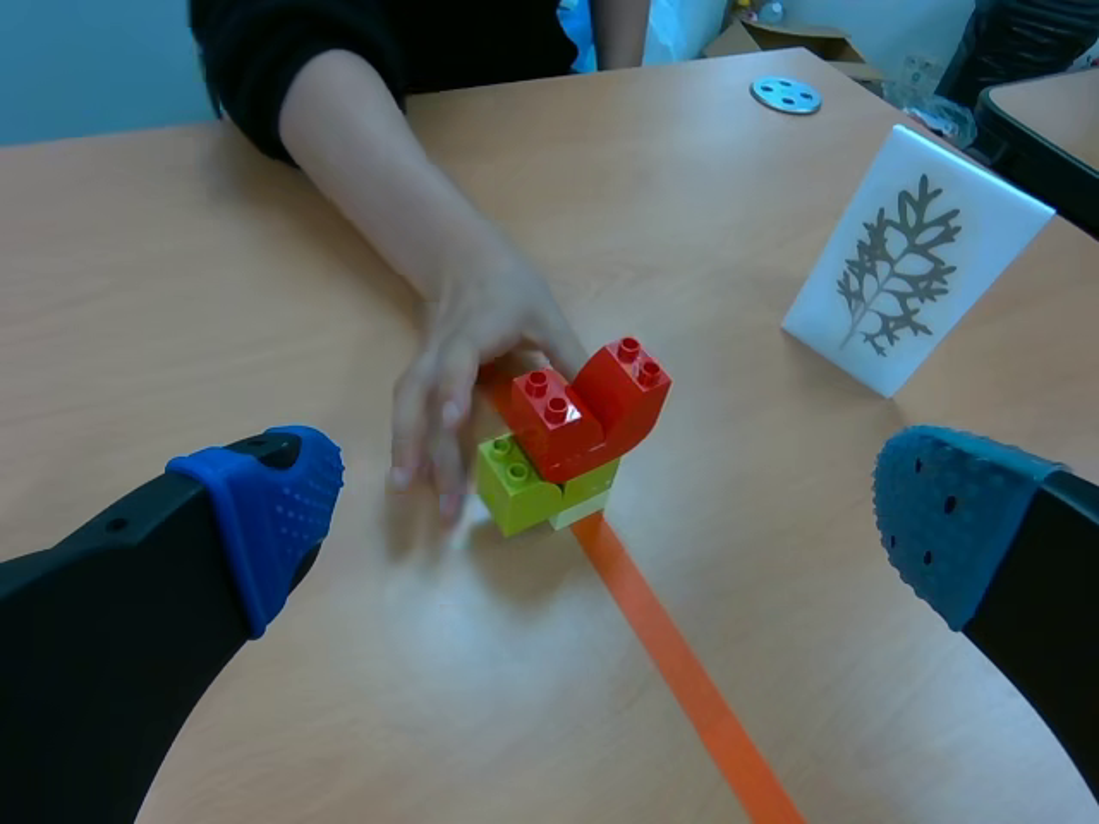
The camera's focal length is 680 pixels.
> Quick check: width of the card, in centimetres? Digits only.
9
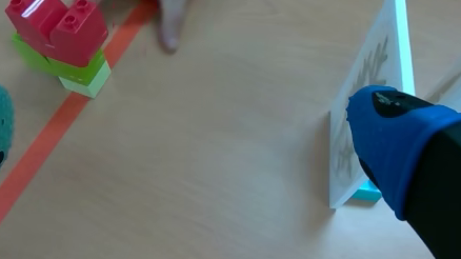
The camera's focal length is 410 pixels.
> Quick check: width of the red block at pixel (64, 34), in centimetres? Digits only.
4
